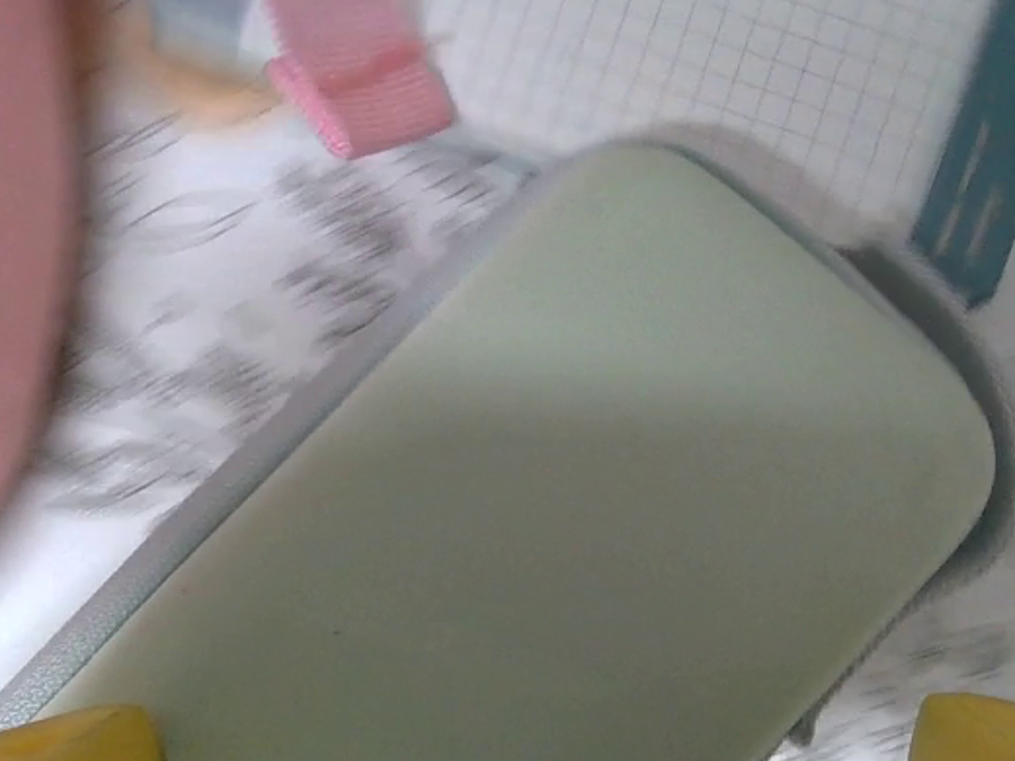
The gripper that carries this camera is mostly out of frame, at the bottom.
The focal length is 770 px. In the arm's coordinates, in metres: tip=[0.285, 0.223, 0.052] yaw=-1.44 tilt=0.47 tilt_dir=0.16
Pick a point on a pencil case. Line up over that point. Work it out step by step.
Pencil case: pixel (541, 545)
Where the gripper would land: (536, 728)
Gap right in the image ≈ 0.001 m
Gap up in the image ≈ 0.023 m
Image right, in the arm's axes = (cos(yaw), sin(yaw)) = (cos(-1.44), sin(-1.44)) = (0.130, -0.991)
Image up, in the arm's axes = (-sin(yaw), cos(yaw)) = (0.991, 0.130)
Move = gap right × image right + gap up × image up = 0.001 × (0.130, -0.991) + 0.023 × (0.991, 0.130) = (0.023, 0.002) m
Target = tip + move = (0.285, 0.223) + (0.023, 0.002) = (0.308, 0.225) m
Length of the move = √(0.023² + 0.002²) = 0.023 m
Lined up to begin with (within 0.02 m)? 0.023 ≥ 0.02, so no
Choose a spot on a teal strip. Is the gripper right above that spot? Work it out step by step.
Teal strip: pixel (1010, 125)
Where the gripper would land: (536, 728)
Gap right in the image ≈ 0.086 m
Gap up in the image ≈ 0.093 m
Image right, in the arm's axes = (cos(yaw), sin(yaw)) = (cos(-1.44), sin(-1.44)) = (0.130, -0.991)
Image up, in the arm's axes = (-sin(yaw), cos(yaw)) = (0.991, 0.130)
Move = gap right × image right + gap up × image up = 0.086 × (0.130, -0.991) + 0.093 × (0.991, 0.130) = (0.103, -0.073) m
Target = tip + move = (0.285, 0.223) + (0.103, -0.073) = (0.388, 0.150) m
Length of the move = √(0.103² + (-0.073)²) = 0.126 m
Lined up (within 0.02 m)? 0.126 ≥ 0.02, so no
